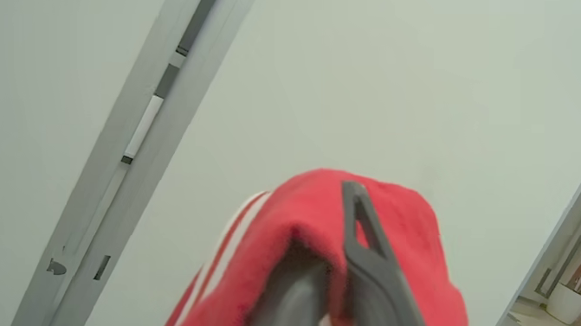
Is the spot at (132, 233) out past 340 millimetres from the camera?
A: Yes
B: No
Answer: A
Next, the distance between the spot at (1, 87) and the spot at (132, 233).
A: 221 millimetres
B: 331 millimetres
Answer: A
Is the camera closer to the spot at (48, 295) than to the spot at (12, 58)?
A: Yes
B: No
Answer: B
